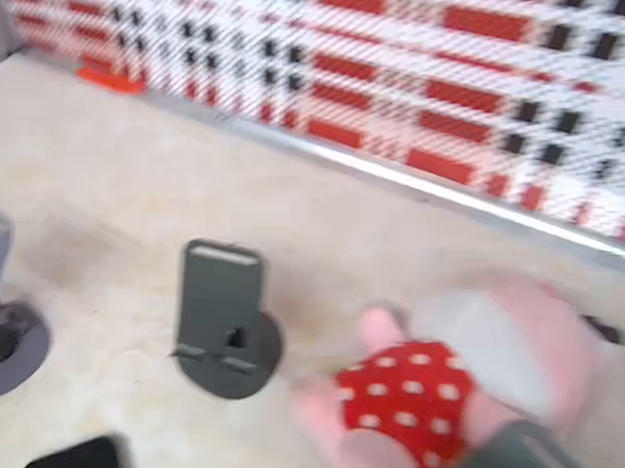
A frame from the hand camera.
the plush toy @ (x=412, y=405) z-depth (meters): 0.33
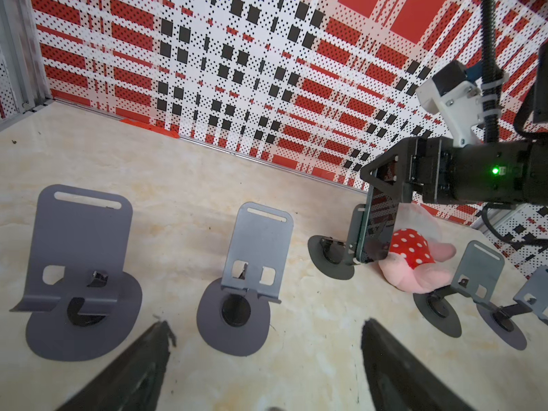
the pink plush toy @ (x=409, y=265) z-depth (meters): 0.37
